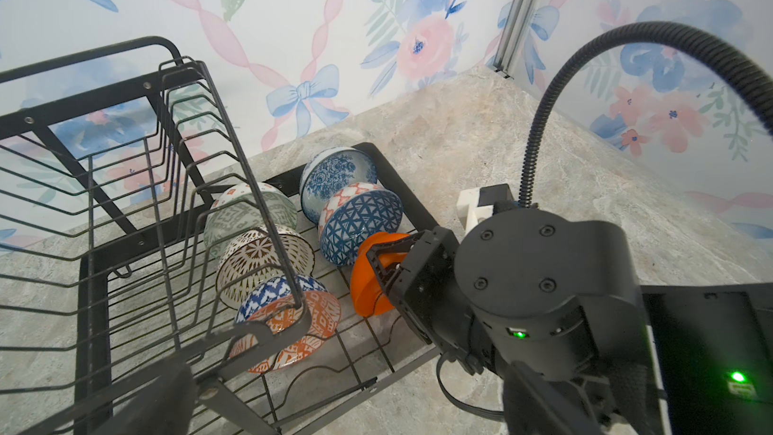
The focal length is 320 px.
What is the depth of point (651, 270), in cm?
43.2
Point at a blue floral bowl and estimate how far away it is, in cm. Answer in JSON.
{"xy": [338, 167], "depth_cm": 43.4}
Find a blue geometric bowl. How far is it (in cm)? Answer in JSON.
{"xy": [370, 215], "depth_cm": 38.4}
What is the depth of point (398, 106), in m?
0.664
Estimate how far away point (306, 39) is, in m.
0.519
